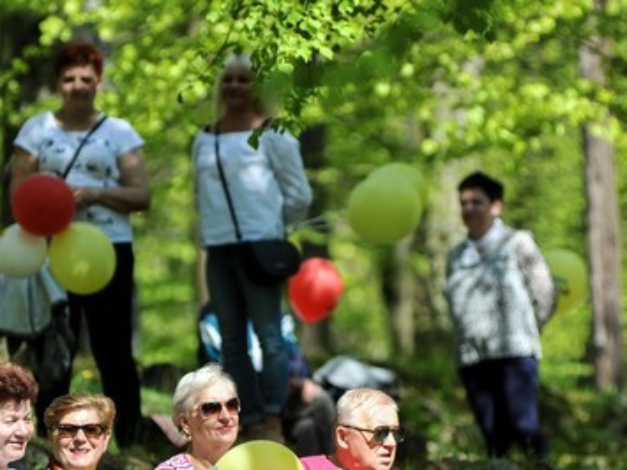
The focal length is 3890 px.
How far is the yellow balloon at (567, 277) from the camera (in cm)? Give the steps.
Endpoints: (563, 248), (573, 309)
Real span ≈ 39.0 cm
Span in the image = √((573 - 563)² + (309 - 248)²) = 62 px
Distance from the camera = focal length · real span / span in the image = 3890 · 39.0 / 62 = 2446.9 cm
